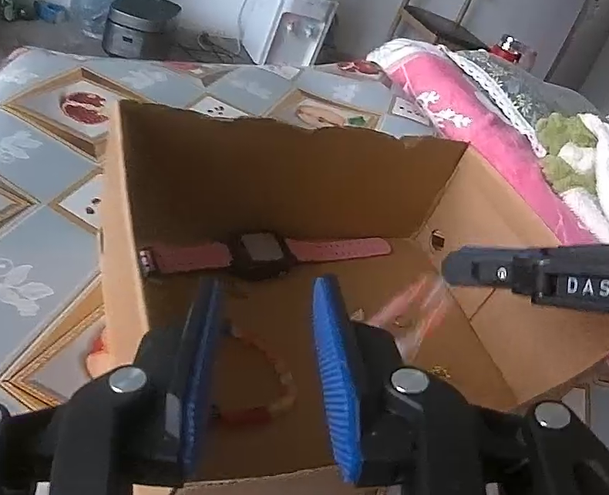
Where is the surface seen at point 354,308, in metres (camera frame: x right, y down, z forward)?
(0.038, 0.047, 0.360)

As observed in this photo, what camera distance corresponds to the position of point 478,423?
7.5cm

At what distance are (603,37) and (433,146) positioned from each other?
9.950ft

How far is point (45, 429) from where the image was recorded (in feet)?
0.228

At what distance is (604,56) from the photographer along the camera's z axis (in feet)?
8.571

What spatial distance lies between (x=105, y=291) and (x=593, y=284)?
251 mm

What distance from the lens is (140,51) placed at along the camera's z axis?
56.30 inches

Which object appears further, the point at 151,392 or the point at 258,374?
the point at 258,374

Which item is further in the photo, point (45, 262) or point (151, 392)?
point (45, 262)

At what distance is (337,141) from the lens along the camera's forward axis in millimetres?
334

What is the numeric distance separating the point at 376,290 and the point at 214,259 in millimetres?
135

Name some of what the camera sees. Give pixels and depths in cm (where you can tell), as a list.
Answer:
- pink watch (264, 255): 34.4 cm
- open cardboard box (136, 230)
- beaded bracelet (260, 380)

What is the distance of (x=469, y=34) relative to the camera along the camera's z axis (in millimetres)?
2062

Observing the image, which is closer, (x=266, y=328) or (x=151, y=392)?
(x=151, y=392)

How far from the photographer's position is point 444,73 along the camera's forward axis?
775mm

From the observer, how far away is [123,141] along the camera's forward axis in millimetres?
237

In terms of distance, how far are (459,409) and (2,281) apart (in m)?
0.282

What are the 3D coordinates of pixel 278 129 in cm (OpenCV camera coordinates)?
(-1.7, -7.8, 30.7)
